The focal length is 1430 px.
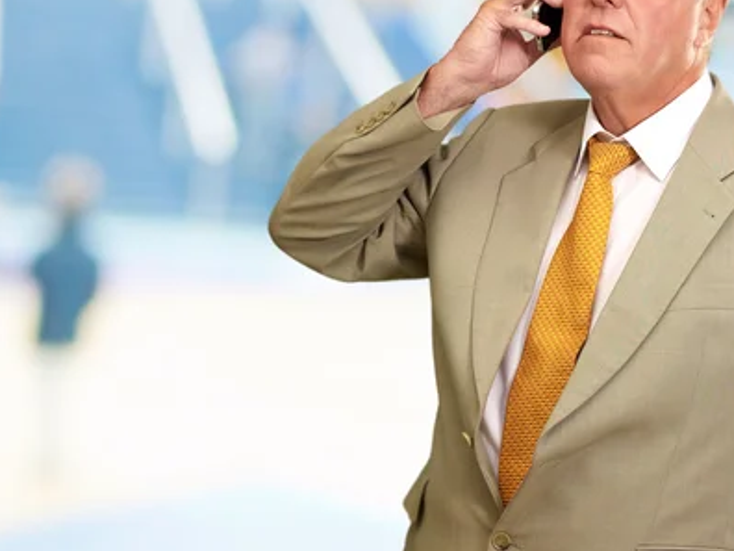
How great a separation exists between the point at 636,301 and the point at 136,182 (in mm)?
3930

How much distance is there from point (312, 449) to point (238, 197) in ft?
3.35

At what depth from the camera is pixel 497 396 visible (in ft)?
5.68

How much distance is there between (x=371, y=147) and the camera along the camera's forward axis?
178 cm

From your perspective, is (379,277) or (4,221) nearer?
(379,277)

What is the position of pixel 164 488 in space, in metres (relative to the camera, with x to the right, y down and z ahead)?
(-0.73, 0.76, 5.14)

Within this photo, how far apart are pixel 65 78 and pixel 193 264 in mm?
858

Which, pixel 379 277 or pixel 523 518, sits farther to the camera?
pixel 379 277

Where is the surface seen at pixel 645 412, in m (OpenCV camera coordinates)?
(0.32, 0.16, 1.61)

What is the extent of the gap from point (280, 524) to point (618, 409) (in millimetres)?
3550

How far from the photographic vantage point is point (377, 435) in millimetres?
5485

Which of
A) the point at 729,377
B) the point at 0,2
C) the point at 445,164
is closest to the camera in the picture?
the point at 729,377

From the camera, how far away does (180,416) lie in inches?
210

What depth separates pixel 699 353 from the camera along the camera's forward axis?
1.60 metres

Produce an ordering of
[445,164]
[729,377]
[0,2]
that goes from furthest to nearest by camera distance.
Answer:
[0,2]
[445,164]
[729,377]

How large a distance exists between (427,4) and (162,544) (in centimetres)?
227

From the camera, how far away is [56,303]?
17.2 feet

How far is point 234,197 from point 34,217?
31.3 inches

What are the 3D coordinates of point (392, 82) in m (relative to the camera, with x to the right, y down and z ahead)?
(0.10, -0.77, 5.66)

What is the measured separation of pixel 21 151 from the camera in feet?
16.9

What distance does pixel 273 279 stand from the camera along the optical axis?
5520mm

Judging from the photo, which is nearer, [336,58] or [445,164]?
[445,164]

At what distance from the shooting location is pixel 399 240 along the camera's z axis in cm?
196
